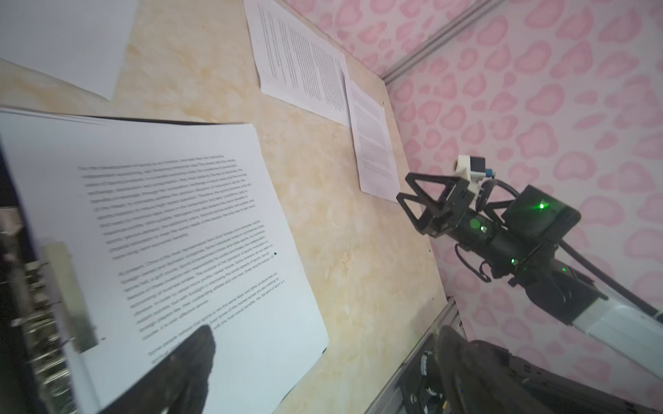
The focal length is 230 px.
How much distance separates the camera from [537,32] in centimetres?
59.1

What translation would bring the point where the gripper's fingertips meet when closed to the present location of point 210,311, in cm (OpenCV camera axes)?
(-10.8, 4.4, 13.1)

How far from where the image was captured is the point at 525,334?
2.059ft

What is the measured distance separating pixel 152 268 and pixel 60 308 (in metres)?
0.058

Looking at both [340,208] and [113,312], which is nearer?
[113,312]

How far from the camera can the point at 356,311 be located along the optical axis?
382 mm

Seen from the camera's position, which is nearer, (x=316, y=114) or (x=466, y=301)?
(x=316, y=114)

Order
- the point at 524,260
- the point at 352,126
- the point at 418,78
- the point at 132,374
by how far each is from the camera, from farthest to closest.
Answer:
the point at 418,78
the point at 352,126
the point at 524,260
the point at 132,374

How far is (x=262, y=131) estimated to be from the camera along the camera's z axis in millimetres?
338

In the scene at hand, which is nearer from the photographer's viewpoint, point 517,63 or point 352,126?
point 352,126

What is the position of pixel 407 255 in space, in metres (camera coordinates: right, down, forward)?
(0.209, 0.112, 0.575)

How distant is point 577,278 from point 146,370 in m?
0.501

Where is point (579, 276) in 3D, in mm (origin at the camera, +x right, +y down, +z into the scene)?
(352, 90, 318)

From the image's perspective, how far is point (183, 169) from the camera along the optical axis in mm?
241

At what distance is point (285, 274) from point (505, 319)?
702 millimetres

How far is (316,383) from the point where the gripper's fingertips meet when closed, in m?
0.252

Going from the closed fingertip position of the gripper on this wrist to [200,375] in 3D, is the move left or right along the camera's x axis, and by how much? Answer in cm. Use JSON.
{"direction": "left", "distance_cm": 4.3}

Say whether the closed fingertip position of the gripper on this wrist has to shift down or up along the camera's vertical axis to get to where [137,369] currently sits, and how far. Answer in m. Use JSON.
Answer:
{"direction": "down", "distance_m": 0.066}

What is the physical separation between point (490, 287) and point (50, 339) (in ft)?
2.809

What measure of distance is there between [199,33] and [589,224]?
0.870m

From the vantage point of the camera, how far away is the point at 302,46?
0.481m

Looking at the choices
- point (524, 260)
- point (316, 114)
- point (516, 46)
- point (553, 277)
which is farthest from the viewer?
point (516, 46)

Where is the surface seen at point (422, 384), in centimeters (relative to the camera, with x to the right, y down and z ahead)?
(18.9, 31.7, 44.0)

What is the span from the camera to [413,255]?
0.598 meters

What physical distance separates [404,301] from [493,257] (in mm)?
205

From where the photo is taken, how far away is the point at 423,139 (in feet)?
2.565

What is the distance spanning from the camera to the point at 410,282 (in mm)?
546
